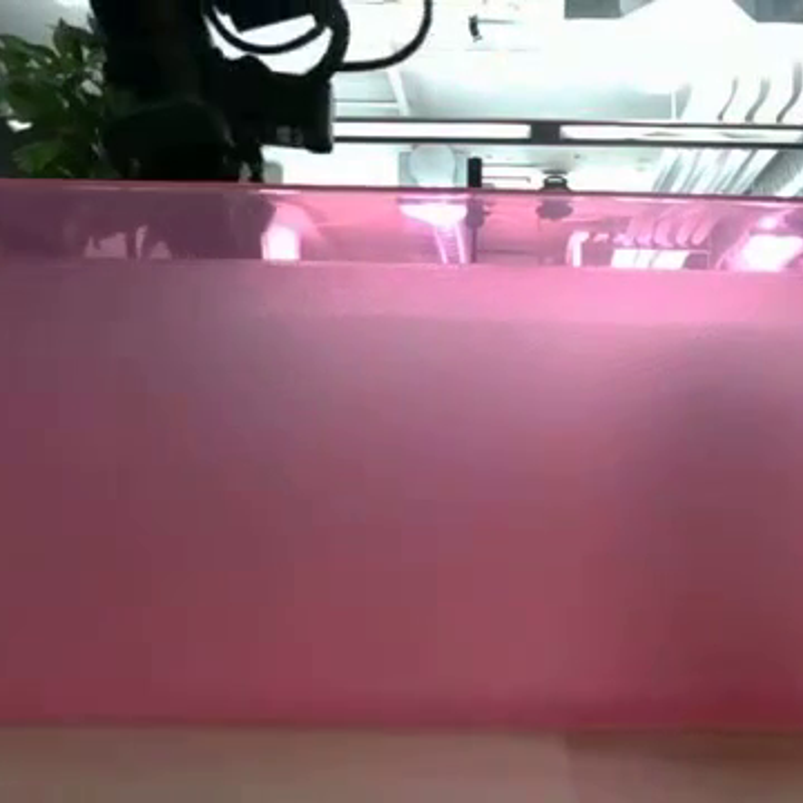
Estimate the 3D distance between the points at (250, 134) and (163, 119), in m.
0.105
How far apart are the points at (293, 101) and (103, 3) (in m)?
0.106
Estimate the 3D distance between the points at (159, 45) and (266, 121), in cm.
6.3
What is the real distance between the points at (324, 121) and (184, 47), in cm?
8.0
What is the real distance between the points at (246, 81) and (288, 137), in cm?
4.0
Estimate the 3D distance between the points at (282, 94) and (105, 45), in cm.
9.5
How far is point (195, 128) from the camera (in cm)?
33.0
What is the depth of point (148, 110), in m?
0.326
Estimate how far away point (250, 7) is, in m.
0.403
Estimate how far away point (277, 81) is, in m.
0.400
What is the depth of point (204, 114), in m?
0.331
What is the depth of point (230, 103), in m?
0.392
